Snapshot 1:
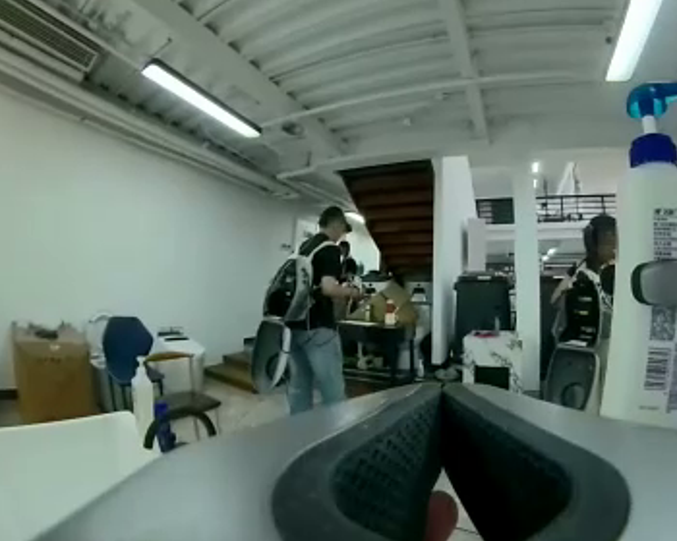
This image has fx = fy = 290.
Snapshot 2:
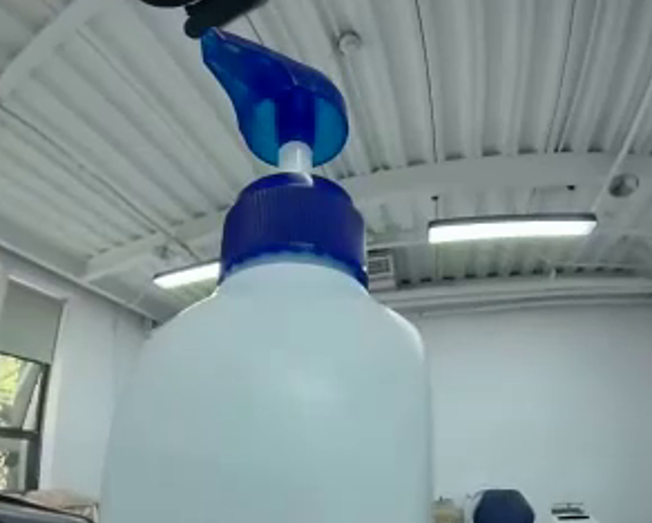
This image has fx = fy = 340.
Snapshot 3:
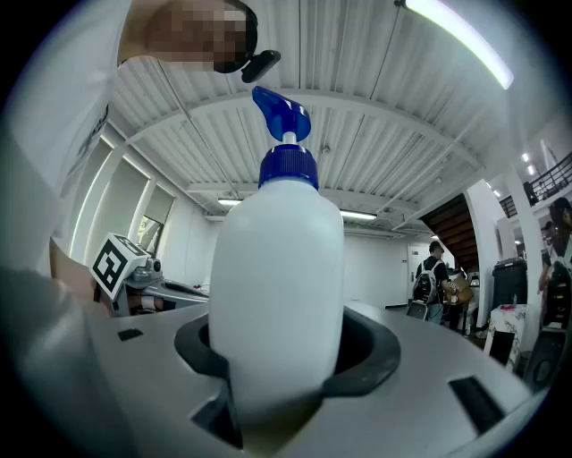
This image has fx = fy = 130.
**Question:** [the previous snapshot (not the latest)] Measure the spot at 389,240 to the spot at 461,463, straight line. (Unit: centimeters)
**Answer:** As the crow flies, the spot at 389,240 to the spot at 461,463 is 212cm.

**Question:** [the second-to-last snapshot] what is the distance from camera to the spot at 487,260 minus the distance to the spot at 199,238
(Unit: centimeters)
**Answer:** Along the optical axis, the spot at 487,260 is offset behind the spot at 199,238 by 64cm.

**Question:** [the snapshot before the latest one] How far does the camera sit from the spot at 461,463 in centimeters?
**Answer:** The camera is separated from the spot at 461,463 by 265cm.

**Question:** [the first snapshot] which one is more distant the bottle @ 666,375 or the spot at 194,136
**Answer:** When the bottle @ 666,375 and the spot at 194,136 are compared by camera distance, the farther is the spot at 194,136.

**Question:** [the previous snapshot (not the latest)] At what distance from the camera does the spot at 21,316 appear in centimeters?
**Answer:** The distance from the camera to the spot at 21,316 is 255cm.

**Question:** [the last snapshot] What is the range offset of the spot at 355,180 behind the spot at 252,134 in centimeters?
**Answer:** The distance from the camera to the spot at 355,180 minus the distance to the spot at 252,134 comes out to 59cm.

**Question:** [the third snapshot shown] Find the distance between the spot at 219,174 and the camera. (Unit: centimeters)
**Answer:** The range from the camera to the spot at 219,174 is 243cm.

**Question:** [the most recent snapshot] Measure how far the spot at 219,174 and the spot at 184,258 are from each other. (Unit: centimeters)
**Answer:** The vector from the spot at 219,174 to the spot at 184,258 has a length of 234cm.

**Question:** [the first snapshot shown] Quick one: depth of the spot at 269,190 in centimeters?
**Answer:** The spot at 269,190 appears at a camera distance of 445cm.

